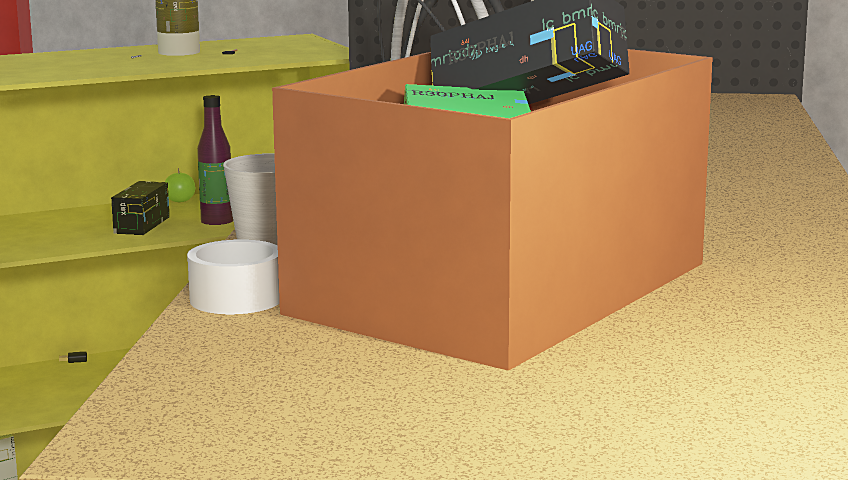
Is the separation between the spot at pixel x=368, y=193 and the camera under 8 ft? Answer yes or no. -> yes
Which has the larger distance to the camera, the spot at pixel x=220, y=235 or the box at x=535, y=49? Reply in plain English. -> The more distant is the spot at pixel x=220, y=235.
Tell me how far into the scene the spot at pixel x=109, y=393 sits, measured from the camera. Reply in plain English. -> I'd estimate 4.1 ft.
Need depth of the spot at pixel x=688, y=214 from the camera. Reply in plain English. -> Estimated at 5.1 ft.
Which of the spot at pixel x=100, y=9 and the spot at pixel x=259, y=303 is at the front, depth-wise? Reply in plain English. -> It's the spot at pixel x=259, y=303.
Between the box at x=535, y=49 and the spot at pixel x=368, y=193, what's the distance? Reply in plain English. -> Around 0.8 ft.
